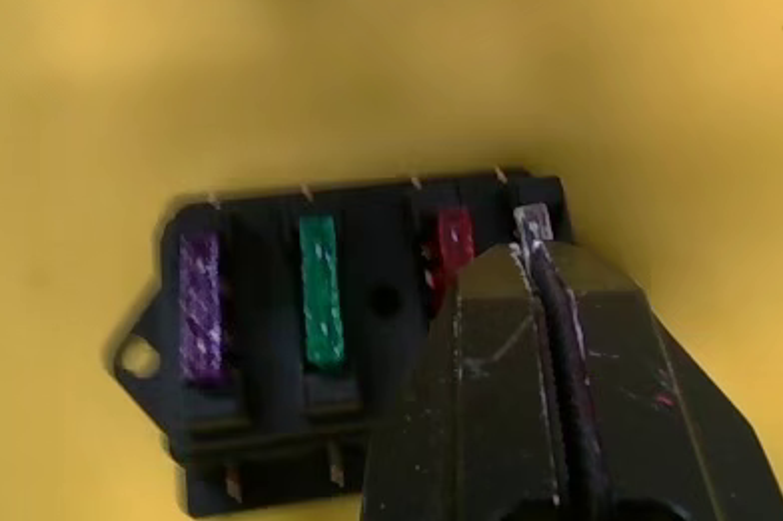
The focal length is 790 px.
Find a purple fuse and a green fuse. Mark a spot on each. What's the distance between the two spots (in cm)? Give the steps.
Purple fuse: pixel (200, 250), depth: about 11.9 cm
Green fuse: pixel (320, 264), depth: about 12.1 cm
Gap in the image plane: about 1.8 cm
Depth gap = 12.1 - 11.9 = 0.2 cm
Distance = sqrt(gap in the image plane^2 + depth gap^2) = sqrt(1.8^2 + 0.2^2) = 1.8 cm
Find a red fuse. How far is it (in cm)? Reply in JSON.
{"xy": [456, 240], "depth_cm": 12.2}
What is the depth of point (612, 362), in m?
0.069
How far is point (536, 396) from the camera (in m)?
0.066
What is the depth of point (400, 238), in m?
0.126
